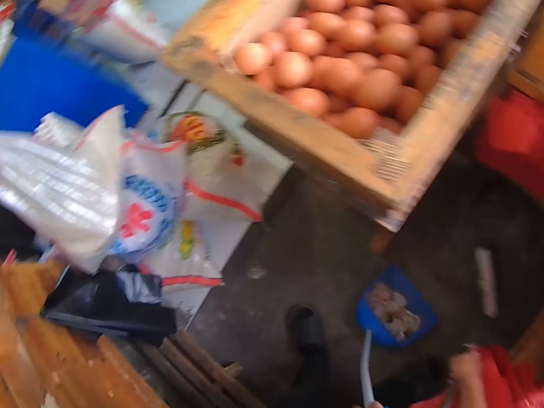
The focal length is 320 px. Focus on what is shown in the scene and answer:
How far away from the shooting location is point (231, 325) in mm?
1319

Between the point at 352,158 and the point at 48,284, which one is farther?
the point at 48,284

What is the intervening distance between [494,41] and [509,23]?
47 millimetres

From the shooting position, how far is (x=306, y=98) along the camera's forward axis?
38.1 centimetres

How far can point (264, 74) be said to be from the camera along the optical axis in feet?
1.310

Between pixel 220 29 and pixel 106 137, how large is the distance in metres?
0.566

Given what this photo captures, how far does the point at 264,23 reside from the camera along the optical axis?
40.6cm

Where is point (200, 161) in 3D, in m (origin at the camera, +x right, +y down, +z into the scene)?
(-0.229, -0.136, 0.999)

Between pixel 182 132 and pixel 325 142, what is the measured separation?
2.877 feet

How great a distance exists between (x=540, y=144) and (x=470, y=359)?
0.429 metres

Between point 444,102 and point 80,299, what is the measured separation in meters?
1.044

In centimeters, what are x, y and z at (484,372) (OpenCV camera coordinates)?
(41.3, 33.9, 47.3)

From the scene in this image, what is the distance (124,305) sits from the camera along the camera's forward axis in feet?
3.332

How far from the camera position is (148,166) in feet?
2.720

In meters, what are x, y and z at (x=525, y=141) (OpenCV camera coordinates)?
(0.424, -0.118, 0.417)

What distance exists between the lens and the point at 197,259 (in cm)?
120.0

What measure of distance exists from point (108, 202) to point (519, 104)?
88.5 centimetres

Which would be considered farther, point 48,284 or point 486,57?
point 48,284

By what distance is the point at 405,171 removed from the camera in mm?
238

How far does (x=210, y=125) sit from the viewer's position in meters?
1.008
